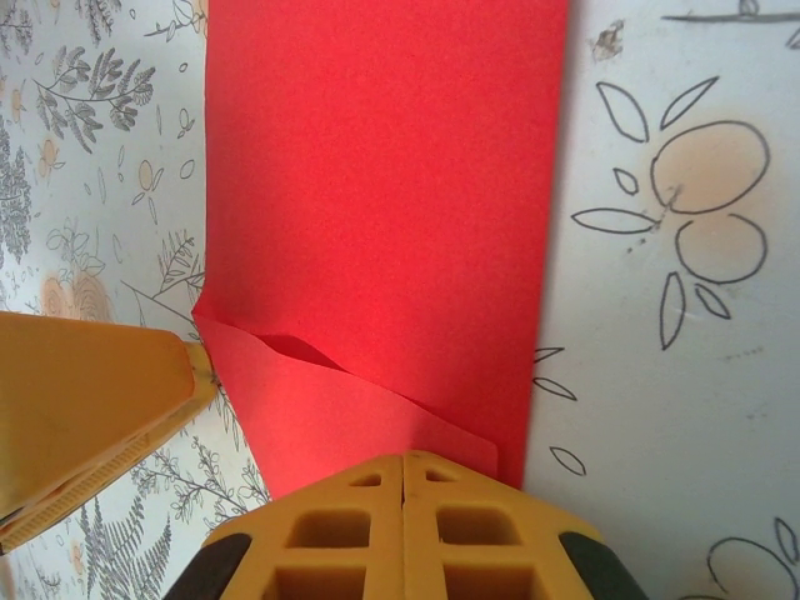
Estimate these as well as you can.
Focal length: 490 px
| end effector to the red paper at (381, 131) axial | 1.1 inches |
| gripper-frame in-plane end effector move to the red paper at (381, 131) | left 0.2 inches / up 2.3 inches |
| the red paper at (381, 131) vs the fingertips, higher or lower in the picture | higher |
